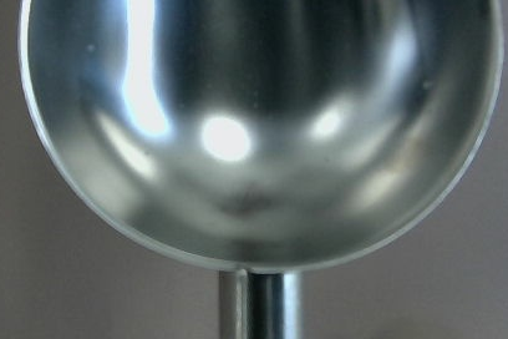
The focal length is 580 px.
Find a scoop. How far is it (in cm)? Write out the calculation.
Pixel: (260, 51)
Edge pixels: (59, 169), (463, 169)
Size in the image = 463 - 59 = 404 px
Real size ~ 9.1 cm
Depth = focal length * real size / size in the image = 580 * 9.1 / 404 = 13.1 cm
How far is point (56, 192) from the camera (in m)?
0.342
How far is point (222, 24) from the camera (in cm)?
13.4
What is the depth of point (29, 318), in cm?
36.5
